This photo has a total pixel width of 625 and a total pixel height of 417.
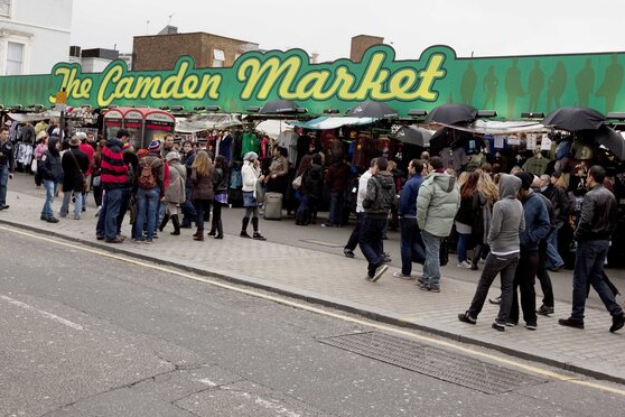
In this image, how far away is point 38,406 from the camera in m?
5.34

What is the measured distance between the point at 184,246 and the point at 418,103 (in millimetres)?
7469

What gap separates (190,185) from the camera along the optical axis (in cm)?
1539

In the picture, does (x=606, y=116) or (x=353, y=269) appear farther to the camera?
(x=606, y=116)

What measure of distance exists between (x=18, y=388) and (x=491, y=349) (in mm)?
4561

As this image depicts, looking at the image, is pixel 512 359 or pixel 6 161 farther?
pixel 6 161

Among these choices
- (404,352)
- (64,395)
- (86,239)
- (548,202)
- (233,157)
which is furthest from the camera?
(233,157)

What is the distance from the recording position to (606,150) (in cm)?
1520

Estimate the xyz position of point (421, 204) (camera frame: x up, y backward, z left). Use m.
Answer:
(0.05, -10.79, -1.51)

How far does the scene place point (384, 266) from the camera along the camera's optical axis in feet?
36.7

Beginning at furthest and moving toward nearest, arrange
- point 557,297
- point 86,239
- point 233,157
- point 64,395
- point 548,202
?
point 233,157 > point 86,239 > point 557,297 > point 548,202 > point 64,395

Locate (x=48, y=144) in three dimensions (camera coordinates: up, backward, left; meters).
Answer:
(1.36, -16.61, 5.55)

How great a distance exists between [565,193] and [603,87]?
10.3 ft

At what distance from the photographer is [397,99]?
19027mm

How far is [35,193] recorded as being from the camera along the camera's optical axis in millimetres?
22469

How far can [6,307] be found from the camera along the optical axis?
8146mm

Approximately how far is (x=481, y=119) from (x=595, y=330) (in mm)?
8701

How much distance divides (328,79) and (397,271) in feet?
30.5

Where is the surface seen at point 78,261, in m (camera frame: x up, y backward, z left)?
(-0.77, -11.54, 3.40)

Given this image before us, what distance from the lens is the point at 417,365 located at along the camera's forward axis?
23.2 feet

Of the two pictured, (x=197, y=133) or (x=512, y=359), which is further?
(x=197, y=133)

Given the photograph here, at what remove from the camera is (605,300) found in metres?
8.88

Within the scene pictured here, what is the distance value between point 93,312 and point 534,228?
16.3 ft
